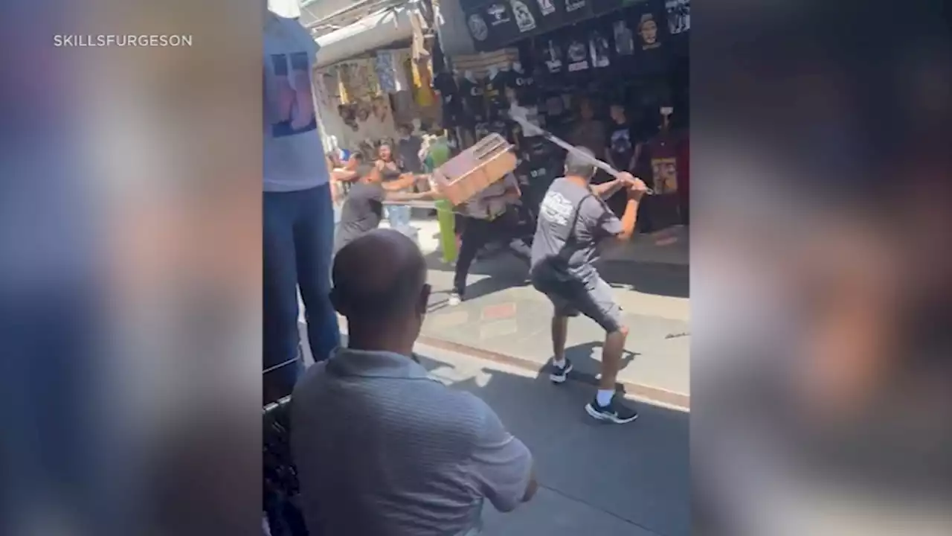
From where this photo was taken, how far away is the person standing in doorway near x=293, y=208?
(A) 6.5 m
(B) 3.5 m
=> (B)
